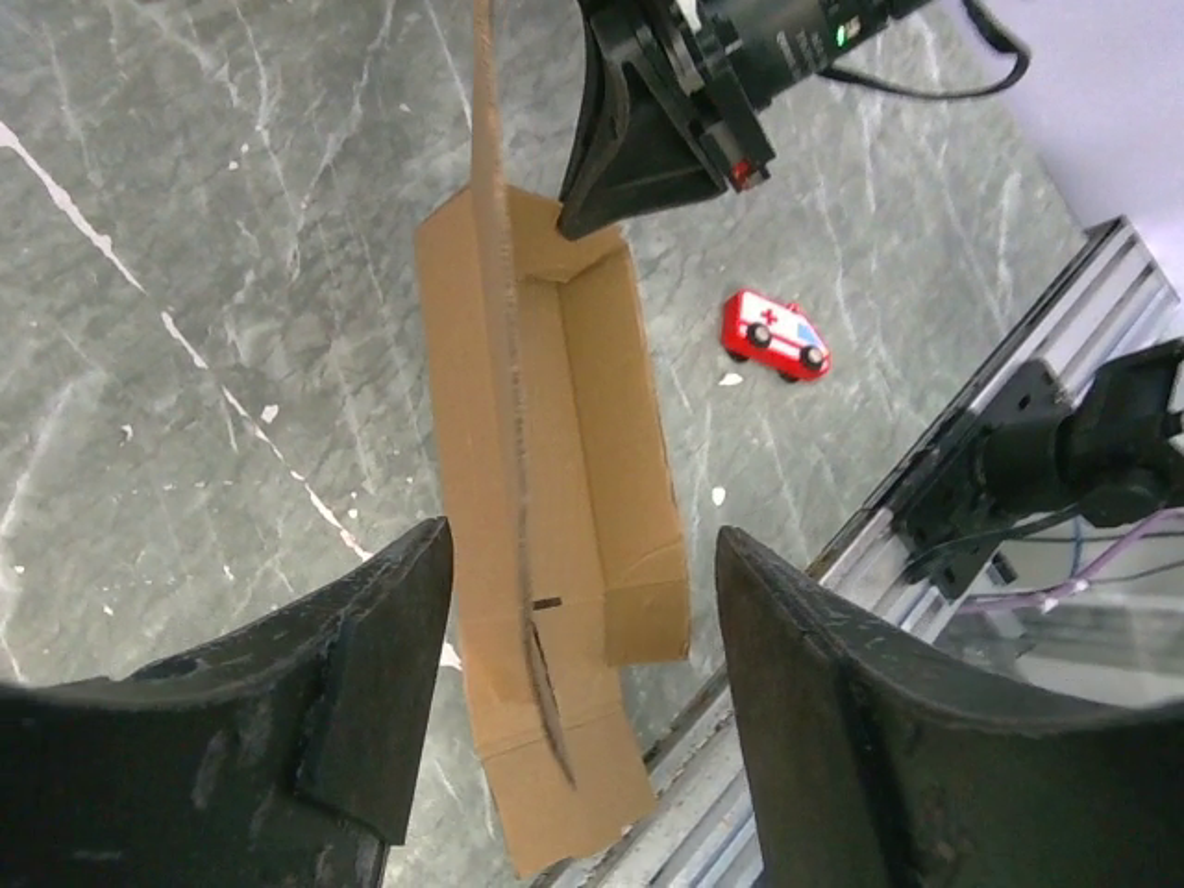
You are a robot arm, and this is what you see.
> x, y, z in metres of the red toy ambulance relative to the camera (x right, y down, z forward)?
(0.103, -0.068, 0.423)
